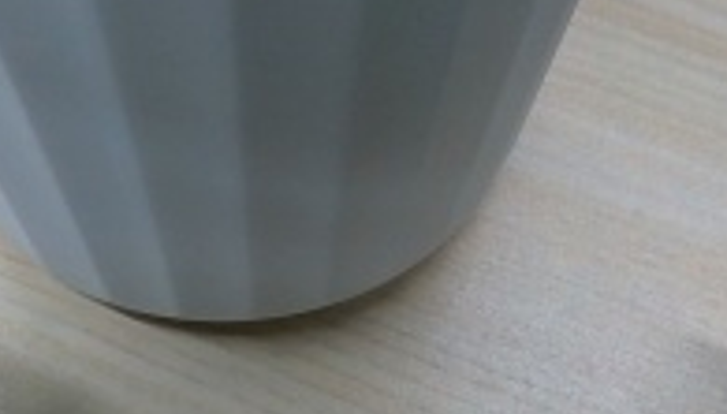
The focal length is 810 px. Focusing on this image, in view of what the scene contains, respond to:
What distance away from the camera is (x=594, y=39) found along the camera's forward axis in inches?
5.61

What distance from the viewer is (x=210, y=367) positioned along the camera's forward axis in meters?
0.105

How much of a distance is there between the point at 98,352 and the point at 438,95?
2.33 inches

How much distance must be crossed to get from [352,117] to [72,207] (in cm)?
3.1

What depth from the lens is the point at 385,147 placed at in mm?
79

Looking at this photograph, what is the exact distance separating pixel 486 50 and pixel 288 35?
22 mm

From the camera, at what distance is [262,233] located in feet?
0.276

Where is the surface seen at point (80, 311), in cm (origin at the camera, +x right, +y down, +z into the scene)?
(-3.9, 1.4, 10.8)

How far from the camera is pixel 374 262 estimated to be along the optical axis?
0.324 feet

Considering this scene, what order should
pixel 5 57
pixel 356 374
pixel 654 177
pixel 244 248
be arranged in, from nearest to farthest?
pixel 5 57 → pixel 244 248 → pixel 356 374 → pixel 654 177

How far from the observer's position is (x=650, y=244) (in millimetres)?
122

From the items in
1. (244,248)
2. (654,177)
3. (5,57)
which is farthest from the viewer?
(654,177)

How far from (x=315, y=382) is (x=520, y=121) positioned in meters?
0.042

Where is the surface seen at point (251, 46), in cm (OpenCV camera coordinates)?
(-0.9, -1.2, 6.2)

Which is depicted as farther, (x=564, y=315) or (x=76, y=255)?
(x=564, y=315)

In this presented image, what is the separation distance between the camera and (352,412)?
0.341 feet

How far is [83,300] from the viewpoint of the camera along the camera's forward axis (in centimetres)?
10.9

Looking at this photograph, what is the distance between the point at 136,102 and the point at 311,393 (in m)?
0.052

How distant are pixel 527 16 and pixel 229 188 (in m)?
0.031

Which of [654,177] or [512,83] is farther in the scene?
[654,177]

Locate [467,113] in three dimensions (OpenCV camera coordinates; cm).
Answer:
(1.0, -0.9, 8.3)

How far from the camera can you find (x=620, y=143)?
0.131 meters

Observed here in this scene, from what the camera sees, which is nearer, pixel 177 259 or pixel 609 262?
pixel 177 259
